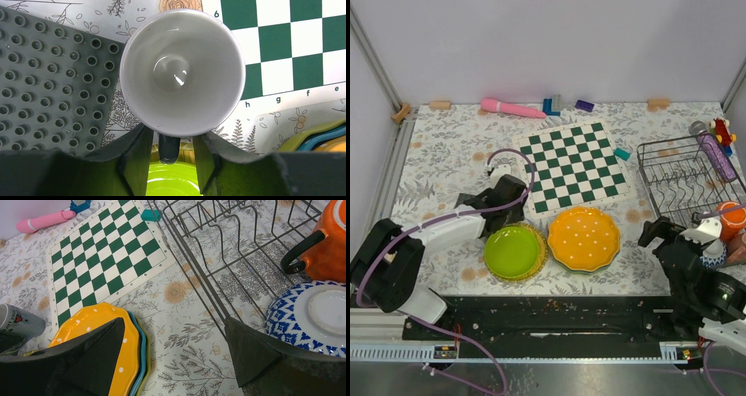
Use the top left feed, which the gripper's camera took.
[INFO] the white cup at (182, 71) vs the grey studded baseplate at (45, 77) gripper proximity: the white cup
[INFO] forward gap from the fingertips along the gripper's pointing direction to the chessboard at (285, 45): 8.4 centimeters
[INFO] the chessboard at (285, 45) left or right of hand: right
